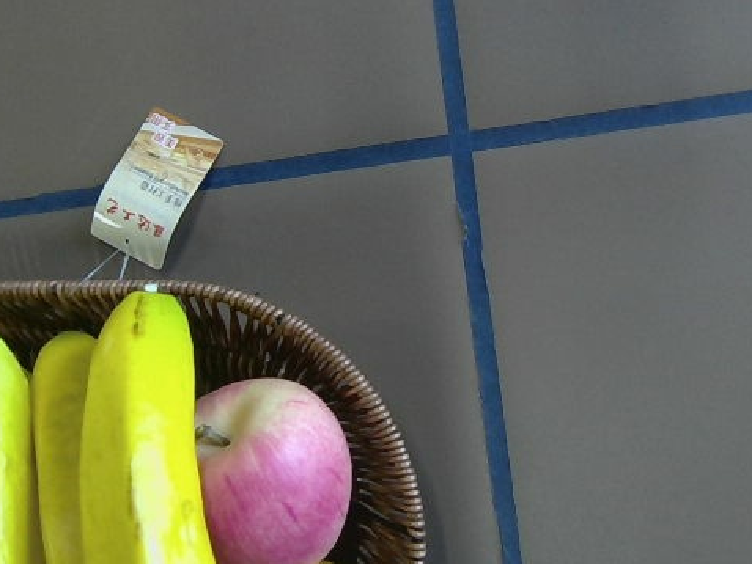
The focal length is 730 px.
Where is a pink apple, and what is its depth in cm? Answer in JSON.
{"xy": [272, 450], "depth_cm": 27.8}
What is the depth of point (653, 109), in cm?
33.7
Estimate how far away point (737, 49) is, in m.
0.331
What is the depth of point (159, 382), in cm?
27.4
